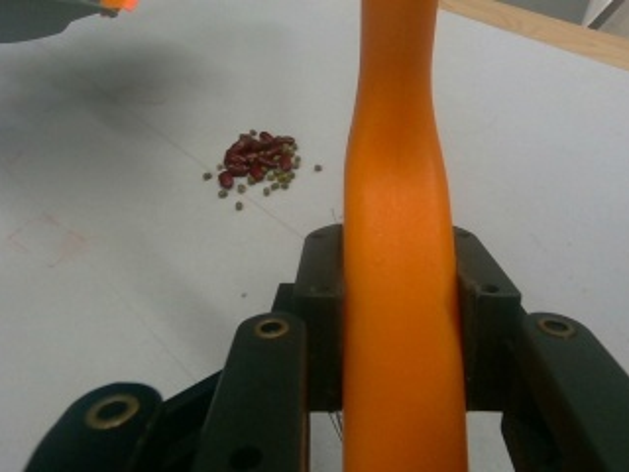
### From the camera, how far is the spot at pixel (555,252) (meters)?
roughly 0.228 m

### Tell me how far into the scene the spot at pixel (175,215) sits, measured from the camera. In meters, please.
roughly 0.270 m

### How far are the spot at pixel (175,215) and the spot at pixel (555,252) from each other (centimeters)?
roughly 22.4 cm

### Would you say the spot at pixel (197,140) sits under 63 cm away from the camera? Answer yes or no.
yes

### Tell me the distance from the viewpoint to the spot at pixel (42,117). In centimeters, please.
roughly 34.9 cm

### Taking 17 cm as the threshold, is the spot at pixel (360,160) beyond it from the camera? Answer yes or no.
no

